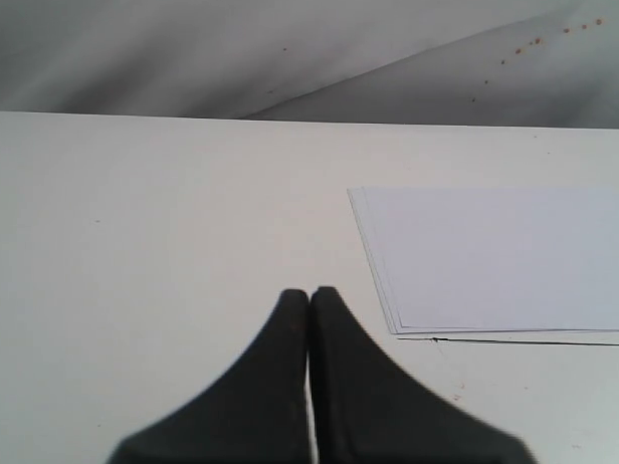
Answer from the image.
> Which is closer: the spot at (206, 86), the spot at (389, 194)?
The spot at (389, 194).
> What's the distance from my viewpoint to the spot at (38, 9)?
Approximately 650 mm.
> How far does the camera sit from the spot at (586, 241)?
Approximately 484 mm.
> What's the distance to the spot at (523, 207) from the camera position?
Approximately 528 mm.
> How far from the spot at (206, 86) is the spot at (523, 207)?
Approximately 476 mm.
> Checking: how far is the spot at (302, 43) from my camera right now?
Approximately 705 mm.
